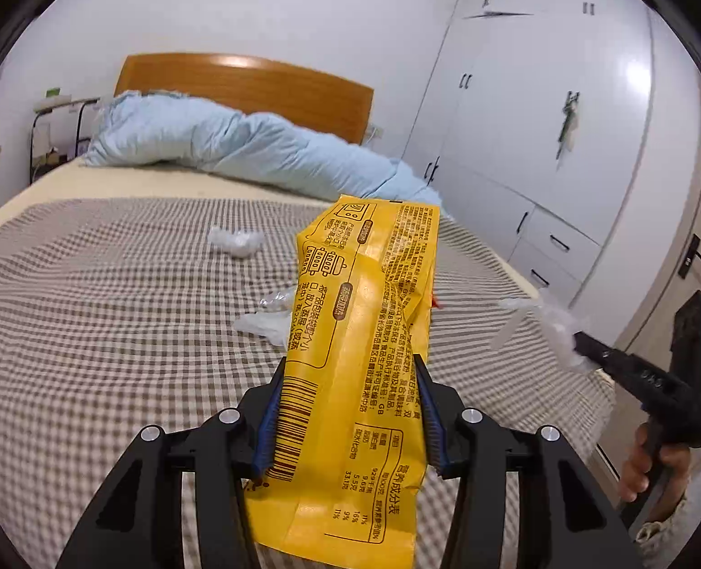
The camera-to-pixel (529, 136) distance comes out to one hundred ten centimetres.
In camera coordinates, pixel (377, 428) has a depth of nine centimetres.
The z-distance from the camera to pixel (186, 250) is forty centimetres.
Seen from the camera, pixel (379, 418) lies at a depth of nine centimetres.
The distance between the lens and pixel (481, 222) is one hundred forty-seven centimetres.
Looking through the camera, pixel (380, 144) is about one hundred ninety-eight centimetres away.
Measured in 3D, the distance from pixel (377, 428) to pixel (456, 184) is one hundred eighty-two centimetres.
